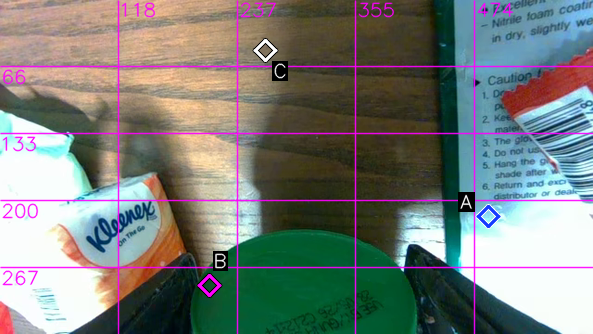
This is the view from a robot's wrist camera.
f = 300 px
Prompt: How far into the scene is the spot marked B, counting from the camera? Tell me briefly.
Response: The depth of the spot marked B is 0.083 m.

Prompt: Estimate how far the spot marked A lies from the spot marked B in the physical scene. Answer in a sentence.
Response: The segment joining the spot marked B and the spot marked A has a length of 0.087 m.

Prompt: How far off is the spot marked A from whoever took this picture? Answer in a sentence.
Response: Relative to the camera, the spot marked A sits at a depth of 0.093 m.

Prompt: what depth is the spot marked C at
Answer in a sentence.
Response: The range from the camera to the spot marked C is 0.105 m.

